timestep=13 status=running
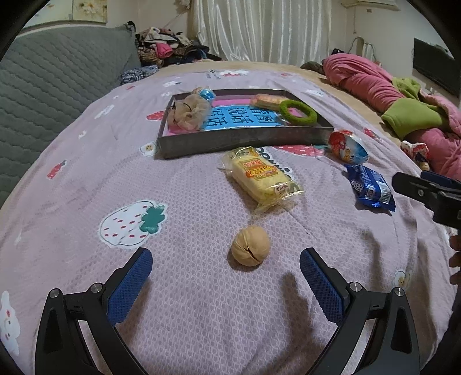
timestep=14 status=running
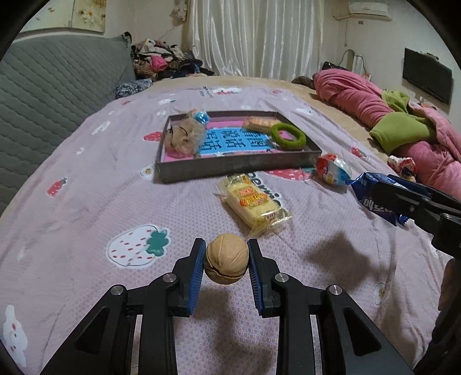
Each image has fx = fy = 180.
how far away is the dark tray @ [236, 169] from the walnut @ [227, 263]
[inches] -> 8.5
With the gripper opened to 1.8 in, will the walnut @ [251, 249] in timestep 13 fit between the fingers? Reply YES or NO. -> YES
